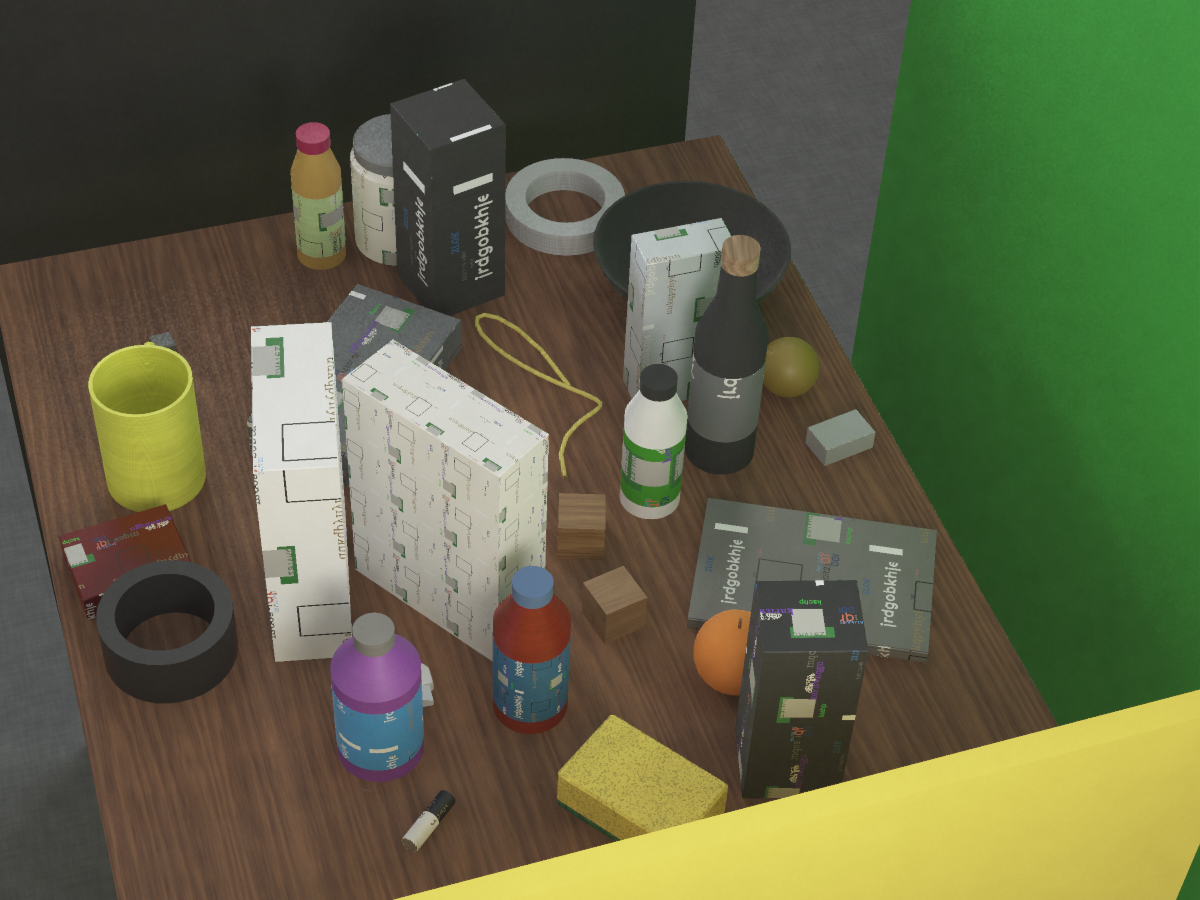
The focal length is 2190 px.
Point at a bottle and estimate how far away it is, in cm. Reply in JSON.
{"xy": [728, 366], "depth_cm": 177.1}
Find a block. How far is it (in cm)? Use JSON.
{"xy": [614, 604], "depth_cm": 171.5}
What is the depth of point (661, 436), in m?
1.755
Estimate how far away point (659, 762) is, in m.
1.609
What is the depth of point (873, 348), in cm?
243.9
